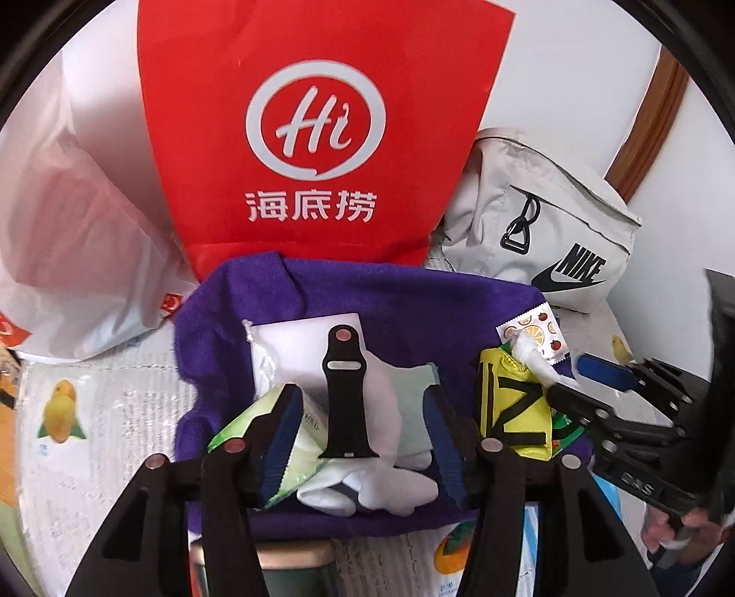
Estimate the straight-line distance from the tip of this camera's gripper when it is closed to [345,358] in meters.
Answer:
0.053

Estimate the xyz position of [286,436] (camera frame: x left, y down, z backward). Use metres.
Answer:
(0.027, 0.042, -0.092)

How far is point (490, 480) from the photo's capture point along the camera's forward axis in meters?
0.063

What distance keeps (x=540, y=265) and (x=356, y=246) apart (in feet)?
0.667

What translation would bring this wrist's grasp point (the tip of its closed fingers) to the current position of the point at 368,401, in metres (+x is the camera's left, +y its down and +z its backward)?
(-0.004, 0.015, -0.036)

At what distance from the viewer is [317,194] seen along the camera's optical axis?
0.606 feet

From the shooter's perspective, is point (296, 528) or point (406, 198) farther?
point (406, 198)

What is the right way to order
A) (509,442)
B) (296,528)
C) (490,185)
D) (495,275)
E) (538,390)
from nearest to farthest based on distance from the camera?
(296,528), (509,442), (538,390), (490,185), (495,275)

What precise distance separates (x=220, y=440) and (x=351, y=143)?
203mm

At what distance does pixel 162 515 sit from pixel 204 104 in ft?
0.628

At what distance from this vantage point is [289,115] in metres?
0.130

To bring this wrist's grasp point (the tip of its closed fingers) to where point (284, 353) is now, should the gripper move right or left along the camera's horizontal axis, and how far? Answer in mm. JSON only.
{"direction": "left", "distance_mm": 51}

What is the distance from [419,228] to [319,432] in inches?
6.95

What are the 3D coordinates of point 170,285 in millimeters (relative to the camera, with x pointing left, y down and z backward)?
(182, -32, -222)

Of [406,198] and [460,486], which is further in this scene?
[406,198]

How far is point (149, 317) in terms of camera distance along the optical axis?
195mm

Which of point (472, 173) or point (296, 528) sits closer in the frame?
point (296, 528)

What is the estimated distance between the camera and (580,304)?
31.3 centimetres

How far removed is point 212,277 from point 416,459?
0.675 ft

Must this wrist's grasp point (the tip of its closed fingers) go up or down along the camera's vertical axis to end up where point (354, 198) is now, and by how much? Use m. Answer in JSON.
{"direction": "up", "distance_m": 0.123}

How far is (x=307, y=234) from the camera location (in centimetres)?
21.7

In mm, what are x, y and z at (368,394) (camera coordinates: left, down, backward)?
(-4, 46, -169)

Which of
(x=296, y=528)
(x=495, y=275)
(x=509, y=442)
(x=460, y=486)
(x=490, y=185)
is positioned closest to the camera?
(x=460, y=486)

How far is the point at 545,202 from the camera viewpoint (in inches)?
9.03

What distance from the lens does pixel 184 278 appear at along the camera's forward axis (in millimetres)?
234

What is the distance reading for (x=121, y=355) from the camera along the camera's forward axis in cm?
18.7

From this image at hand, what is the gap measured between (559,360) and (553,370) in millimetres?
52
